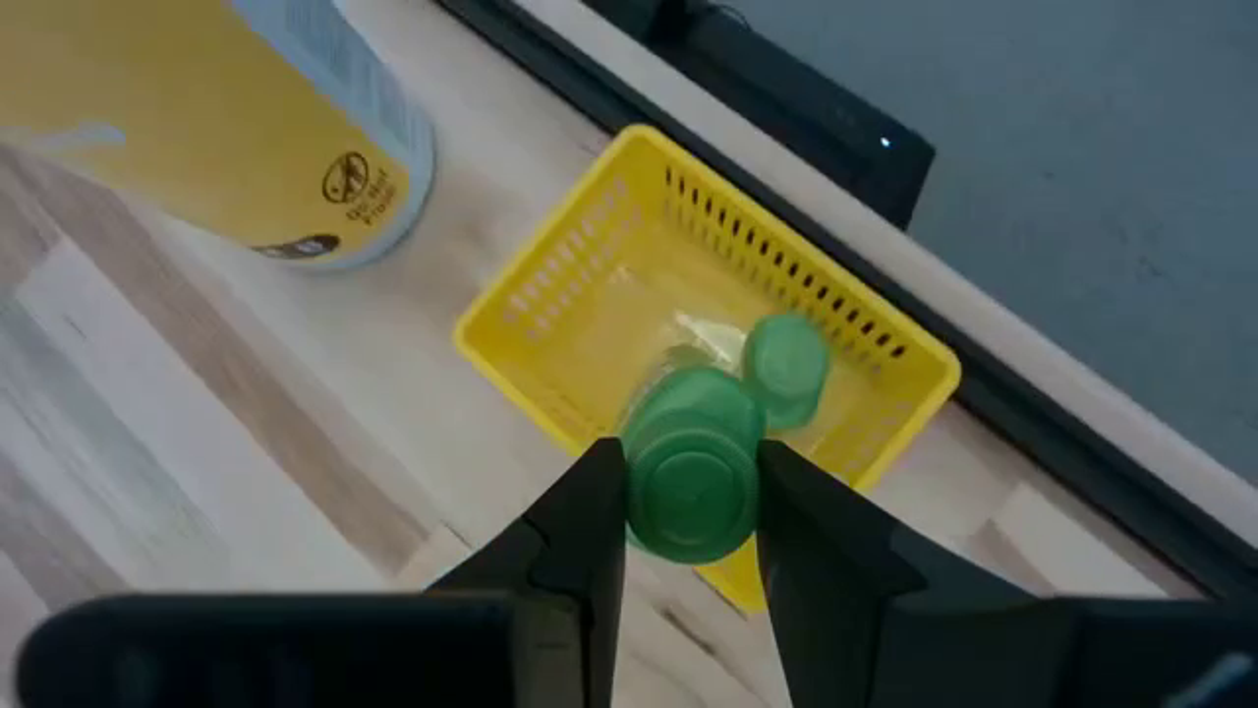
Query: The yellow basket near (657, 254) doesn't move, so does the small green bottle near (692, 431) have to travel farther from the camera or closer to the camera to get to it?
Result: Farther
Query: Should the yellow basket near (657, 254) go down or up in the frame in order to reach the small green bottle?
Result: Down
Query: Hey, quick question: would the small green bottle be narrow enough for the gripper if the fingers open to 5 centimetres?
Result: Yes
